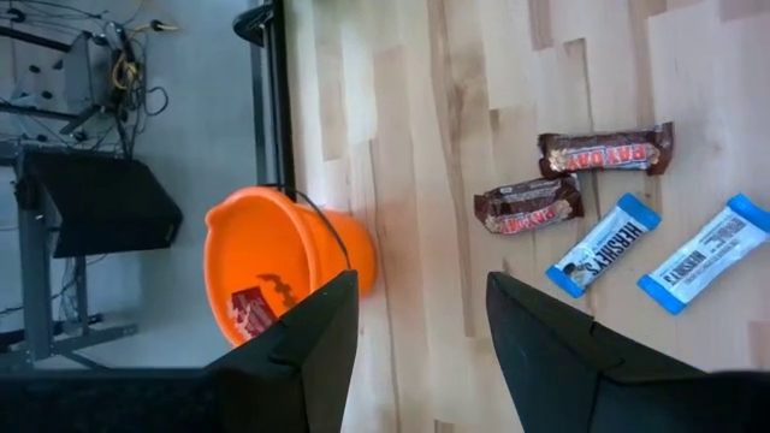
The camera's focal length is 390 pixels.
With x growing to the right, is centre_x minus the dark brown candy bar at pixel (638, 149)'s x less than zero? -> yes
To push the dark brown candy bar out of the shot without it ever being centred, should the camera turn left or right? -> left
